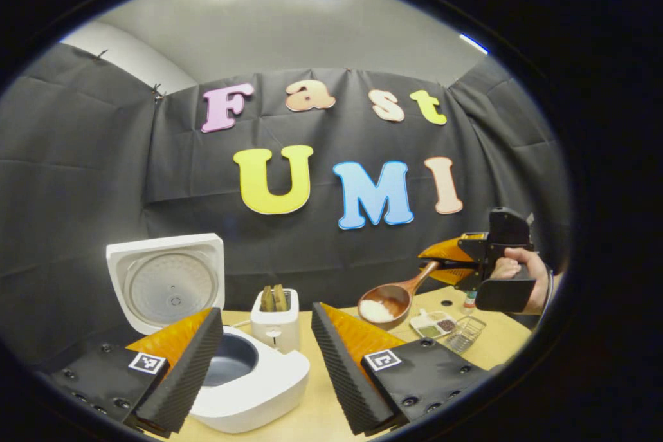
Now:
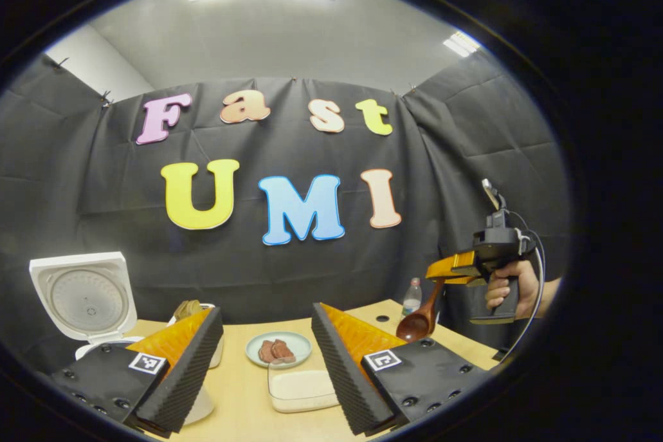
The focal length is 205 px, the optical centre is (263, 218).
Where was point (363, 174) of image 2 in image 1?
[427, 162]
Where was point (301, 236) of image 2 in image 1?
[375, 220]
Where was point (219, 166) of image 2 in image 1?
[293, 152]
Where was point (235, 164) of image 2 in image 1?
[309, 150]
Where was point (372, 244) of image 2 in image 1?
[438, 229]
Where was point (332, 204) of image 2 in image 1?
[401, 189]
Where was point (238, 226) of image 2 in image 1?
[313, 210]
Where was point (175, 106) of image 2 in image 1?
[238, 95]
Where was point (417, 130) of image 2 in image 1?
[467, 121]
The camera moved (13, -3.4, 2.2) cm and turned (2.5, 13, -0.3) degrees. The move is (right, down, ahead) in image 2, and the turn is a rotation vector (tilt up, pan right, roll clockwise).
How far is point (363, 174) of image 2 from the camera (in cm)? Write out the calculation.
In image 1: (427, 162)
Lens distortion: too large to triangulate
Estimated depth ≈ 83.4 cm
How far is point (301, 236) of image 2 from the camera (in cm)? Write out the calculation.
In image 1: (375, 220)
Lens distortion: too large to triangulate
Estimated depth ≈ 85.9 cm
